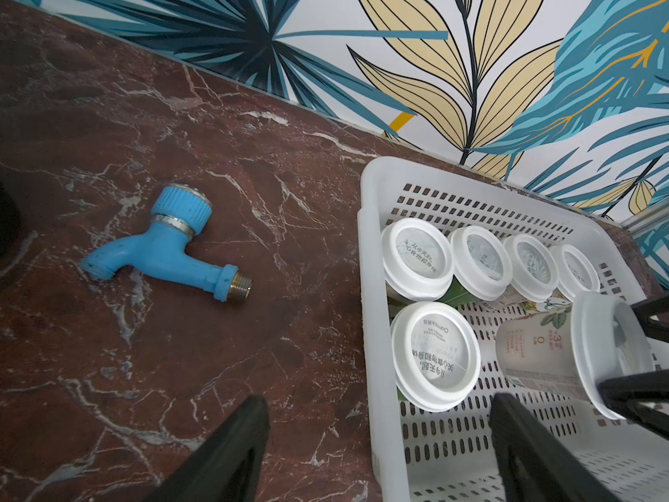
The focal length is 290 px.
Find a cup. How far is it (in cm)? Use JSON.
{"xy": [571, 347], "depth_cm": 17.9}
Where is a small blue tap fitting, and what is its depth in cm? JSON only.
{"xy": [181, 210], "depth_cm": 22.8}
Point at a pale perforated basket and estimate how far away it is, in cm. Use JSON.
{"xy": [435, 463], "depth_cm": 24.6}
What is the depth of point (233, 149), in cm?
31.9
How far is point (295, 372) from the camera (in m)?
0.24
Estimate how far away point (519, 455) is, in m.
0.08
